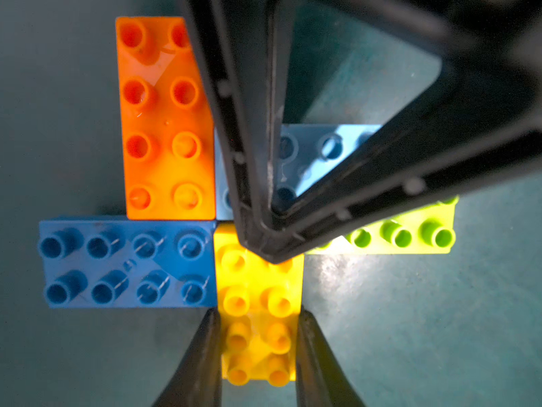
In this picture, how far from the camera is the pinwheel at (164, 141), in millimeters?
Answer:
It's about 73 millimeters away.
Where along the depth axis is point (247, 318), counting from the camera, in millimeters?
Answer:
Roughly 84 millimeters.
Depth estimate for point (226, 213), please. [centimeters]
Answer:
It's about 7.8 centimeters away.
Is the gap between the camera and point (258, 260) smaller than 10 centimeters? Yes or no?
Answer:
Yes
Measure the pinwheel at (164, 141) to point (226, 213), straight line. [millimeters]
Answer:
Straight line: 30 millimeters.
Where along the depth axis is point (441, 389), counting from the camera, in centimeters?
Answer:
That's 11.9 centimeters.
